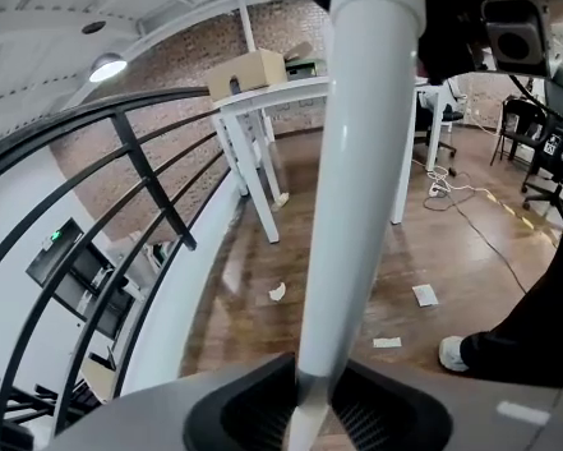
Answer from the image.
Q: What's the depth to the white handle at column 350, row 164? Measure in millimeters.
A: 52 mm
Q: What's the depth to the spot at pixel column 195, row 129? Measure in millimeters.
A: 3440 mm
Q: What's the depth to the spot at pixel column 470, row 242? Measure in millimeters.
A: 779 mm
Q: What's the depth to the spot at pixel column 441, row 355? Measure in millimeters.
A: 426 mm
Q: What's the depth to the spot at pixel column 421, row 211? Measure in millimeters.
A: 1077 mm
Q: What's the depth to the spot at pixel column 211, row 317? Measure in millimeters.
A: 855 mm
